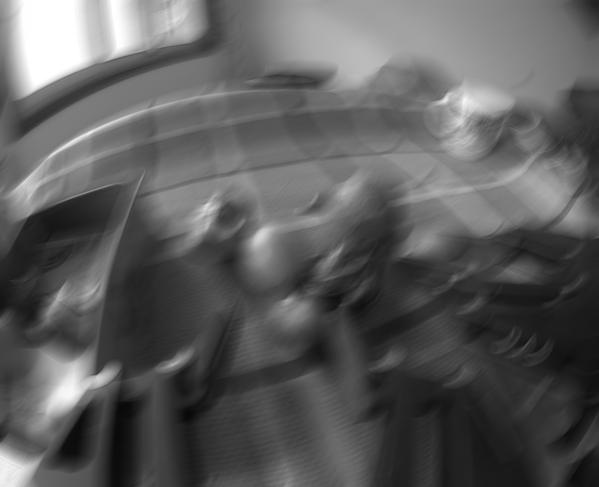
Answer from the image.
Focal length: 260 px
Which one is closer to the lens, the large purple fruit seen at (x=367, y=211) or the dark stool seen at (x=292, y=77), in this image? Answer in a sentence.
That would be the large purple fruit.

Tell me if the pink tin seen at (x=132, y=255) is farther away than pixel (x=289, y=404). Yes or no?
yes

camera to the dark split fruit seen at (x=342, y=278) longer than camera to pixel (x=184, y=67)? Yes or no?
no

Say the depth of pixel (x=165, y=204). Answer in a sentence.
I'd estimate 21.5cm.

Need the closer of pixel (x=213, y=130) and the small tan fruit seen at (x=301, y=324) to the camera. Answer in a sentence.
That would be the small tan fruit seen at (x=301, y=324).

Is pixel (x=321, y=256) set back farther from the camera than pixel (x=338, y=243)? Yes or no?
no

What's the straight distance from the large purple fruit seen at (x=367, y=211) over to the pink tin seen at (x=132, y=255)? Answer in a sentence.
My estimate is 14.7cm.

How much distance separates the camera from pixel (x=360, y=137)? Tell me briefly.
Around 33.1cm.

